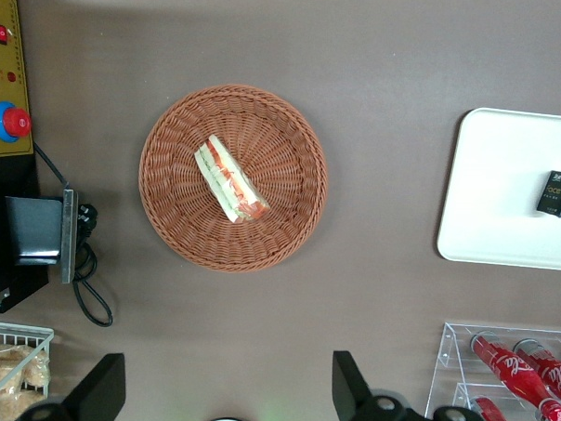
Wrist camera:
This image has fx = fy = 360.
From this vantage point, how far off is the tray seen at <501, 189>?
I'd say 62.2 centimeters.
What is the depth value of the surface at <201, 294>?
About 65.8 centimeters.
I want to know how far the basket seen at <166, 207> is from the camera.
The depth is 59.0 centimeters.
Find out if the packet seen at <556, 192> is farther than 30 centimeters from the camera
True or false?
True.
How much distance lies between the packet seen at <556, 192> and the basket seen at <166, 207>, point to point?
They're about 65.1 centimeters apart.
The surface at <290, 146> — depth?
Roughly 58.7 centimeters.
